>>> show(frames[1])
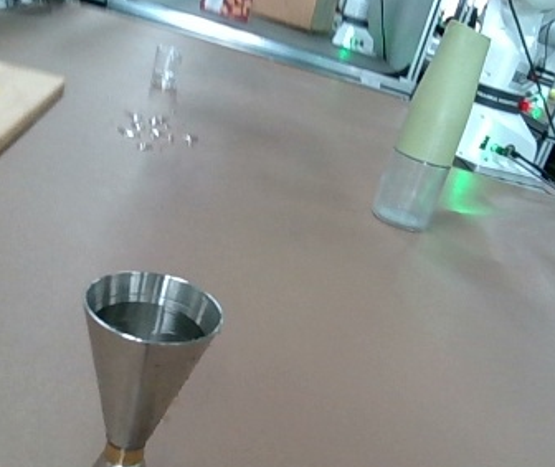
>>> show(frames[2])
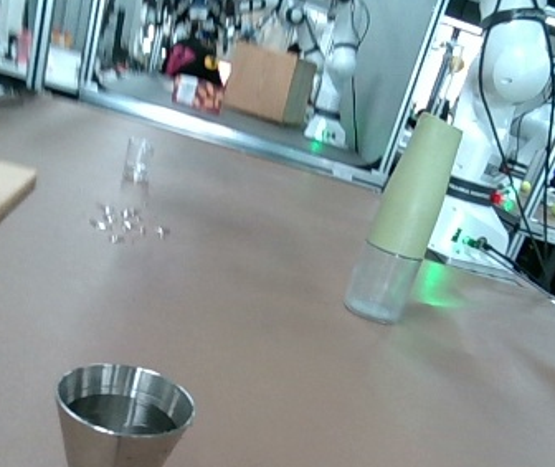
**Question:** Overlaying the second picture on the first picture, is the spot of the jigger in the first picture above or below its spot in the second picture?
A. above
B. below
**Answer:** A

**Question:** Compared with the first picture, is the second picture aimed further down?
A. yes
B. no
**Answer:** B

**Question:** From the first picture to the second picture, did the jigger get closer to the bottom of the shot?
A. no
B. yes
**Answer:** B

